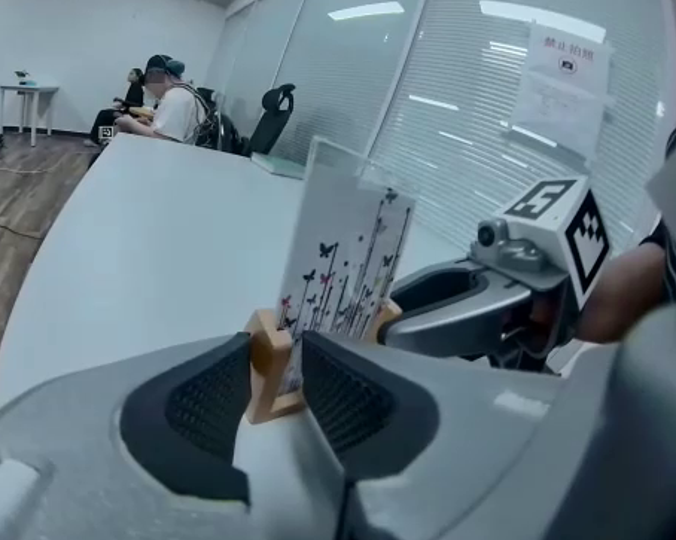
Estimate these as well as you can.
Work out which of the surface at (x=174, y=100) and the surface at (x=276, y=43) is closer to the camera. the surface at (x=174, y=100)
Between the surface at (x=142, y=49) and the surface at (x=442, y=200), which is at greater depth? the surface at (x=142, y=49)
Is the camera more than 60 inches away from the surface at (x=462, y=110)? no
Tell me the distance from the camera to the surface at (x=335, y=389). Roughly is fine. roughly 4 inches
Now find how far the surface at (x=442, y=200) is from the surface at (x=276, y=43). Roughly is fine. roughly 77 inches
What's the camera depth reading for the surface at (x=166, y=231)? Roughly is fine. roughly 8 inches
